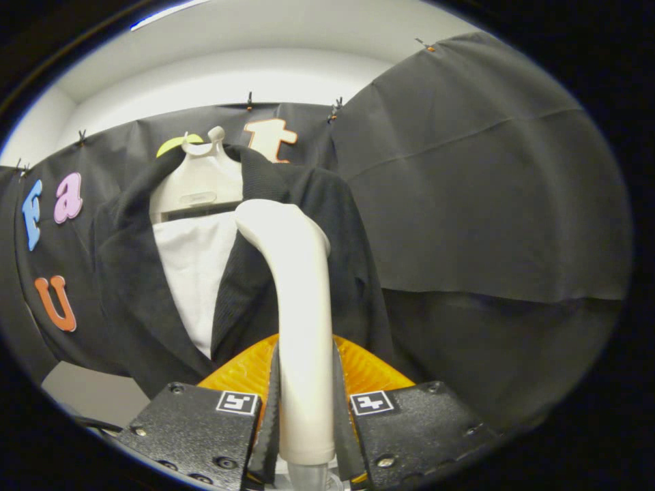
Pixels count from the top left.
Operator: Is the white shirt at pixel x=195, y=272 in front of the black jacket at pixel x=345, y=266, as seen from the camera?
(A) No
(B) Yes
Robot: (B)
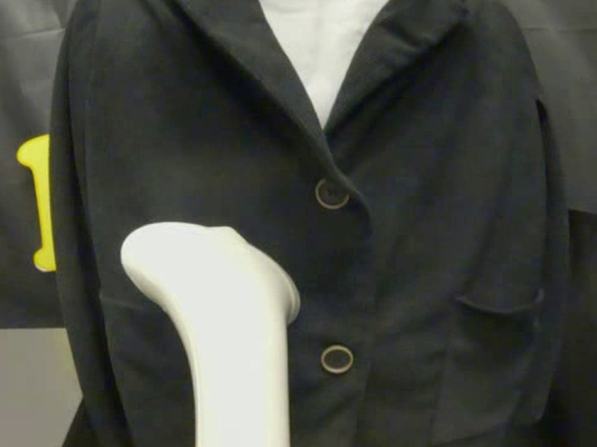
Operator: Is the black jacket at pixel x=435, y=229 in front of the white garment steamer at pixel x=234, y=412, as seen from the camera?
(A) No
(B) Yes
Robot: (A)
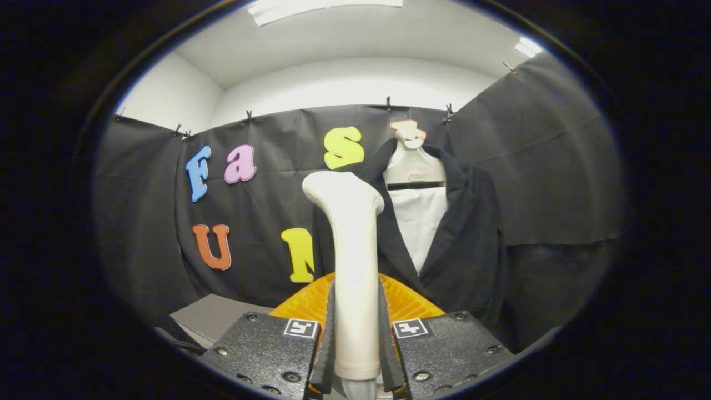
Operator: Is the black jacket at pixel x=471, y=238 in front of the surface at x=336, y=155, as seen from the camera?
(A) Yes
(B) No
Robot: (A)
